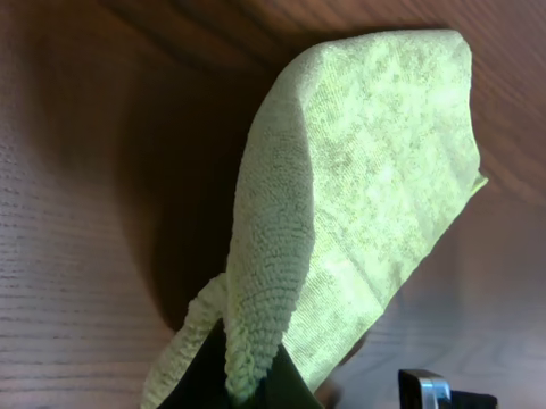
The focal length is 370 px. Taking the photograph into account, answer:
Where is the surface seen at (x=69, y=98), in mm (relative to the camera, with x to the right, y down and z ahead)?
(-86, -45, 147)

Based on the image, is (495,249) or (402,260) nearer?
(402,260)

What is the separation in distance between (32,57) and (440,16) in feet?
0.860

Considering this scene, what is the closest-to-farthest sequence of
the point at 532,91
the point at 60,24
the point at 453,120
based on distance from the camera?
the point at 60,24 → the point at 453,120 → the point at 532,91

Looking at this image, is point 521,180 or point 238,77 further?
point 521,180

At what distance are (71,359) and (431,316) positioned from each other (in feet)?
1.142

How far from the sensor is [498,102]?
1.154 feet

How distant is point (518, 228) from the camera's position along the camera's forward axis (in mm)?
460

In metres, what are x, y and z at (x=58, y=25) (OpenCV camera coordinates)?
(-0.085, -0.071, 0.138)

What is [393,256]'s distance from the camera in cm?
29.7

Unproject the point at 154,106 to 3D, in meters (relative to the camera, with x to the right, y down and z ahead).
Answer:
(-0.056, -0.046, 0.169)

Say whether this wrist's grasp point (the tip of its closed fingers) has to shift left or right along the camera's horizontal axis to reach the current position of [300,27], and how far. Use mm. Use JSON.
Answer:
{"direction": "right", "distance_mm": 25}

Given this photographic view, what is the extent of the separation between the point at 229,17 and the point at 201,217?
10.3 centimetres

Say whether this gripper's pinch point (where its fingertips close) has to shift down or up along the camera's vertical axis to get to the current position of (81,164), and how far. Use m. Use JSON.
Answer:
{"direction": "up", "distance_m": 0.052}

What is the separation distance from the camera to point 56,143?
14.9 cm

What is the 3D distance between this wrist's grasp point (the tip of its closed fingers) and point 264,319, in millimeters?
21

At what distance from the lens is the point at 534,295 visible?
56.4cm

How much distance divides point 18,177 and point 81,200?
27 millimetres

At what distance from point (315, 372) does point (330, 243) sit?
10.1cm

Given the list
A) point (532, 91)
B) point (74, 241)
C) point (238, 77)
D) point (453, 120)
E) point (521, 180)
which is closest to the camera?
point (74, 241)

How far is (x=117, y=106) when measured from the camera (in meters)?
0.159

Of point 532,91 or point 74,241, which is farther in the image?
point 532,91

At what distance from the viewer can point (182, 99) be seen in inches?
6.95

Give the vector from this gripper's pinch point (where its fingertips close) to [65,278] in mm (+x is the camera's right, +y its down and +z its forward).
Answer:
(-89, 2, 72)

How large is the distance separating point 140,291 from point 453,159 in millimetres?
267

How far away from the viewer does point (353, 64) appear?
0.690 feet

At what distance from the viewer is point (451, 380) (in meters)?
0.480
